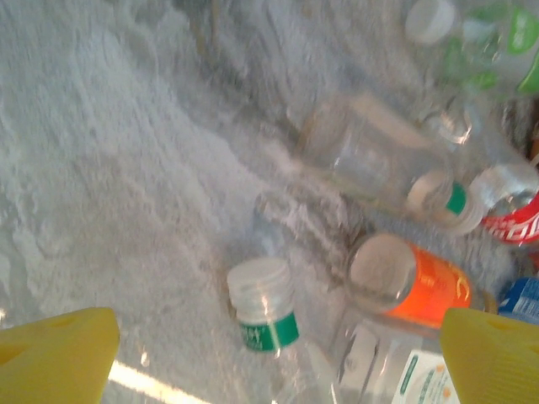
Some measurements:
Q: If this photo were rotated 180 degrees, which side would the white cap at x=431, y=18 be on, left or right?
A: left
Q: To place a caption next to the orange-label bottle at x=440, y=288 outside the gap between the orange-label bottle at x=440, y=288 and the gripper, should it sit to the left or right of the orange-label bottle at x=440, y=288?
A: right
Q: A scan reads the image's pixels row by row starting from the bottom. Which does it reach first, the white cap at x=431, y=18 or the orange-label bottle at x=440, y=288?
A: the orange-label bottle
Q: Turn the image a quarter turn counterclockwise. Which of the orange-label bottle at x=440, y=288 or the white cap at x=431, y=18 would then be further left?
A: the white cap
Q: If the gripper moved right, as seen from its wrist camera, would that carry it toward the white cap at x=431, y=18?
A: yes
